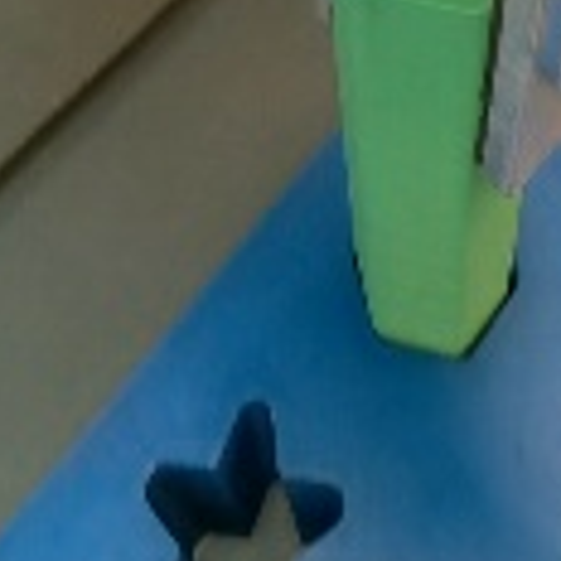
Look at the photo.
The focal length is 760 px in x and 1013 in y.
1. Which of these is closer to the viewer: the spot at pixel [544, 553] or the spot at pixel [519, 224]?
the spot at pixel [544, 553]
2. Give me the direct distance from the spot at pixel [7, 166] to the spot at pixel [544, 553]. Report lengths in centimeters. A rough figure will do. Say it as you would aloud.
twenty-two centimetres
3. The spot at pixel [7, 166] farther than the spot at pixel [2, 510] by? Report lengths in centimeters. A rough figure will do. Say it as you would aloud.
five centimetres
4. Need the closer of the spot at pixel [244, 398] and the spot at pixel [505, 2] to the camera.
the spot at pixel [505, 2]
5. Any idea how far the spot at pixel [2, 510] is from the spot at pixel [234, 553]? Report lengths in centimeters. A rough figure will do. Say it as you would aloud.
eight centimetres
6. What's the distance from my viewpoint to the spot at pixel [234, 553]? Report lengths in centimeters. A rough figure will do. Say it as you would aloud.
twenty-one centimetres
